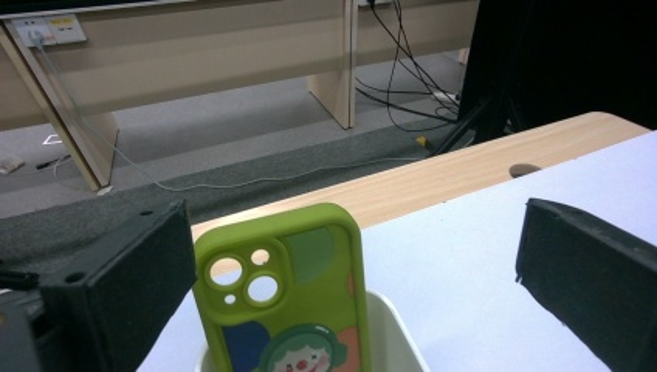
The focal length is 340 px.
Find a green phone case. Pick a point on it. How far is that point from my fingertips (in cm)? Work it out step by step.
Where the fingertips would meet: pixel (356, 208), depth ≈ 11.4 cm
Green phone case: pixel (282, 298), depth ≈ 15.0 cm
Ahead = object depth − fingertip depth = 15.0 − 11.4 = 3.6 cm
Right of the fingertips ≈ -3.0 cm
Down from the fingertips ≈ 4.3 cm
Total distance = √(ahead² + right² + down²) = √(3.6² + (-3.0)² + 4.3²) = 6.4 cm
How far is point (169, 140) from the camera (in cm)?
180.5
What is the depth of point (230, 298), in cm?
14.4
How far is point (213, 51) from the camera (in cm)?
137.8
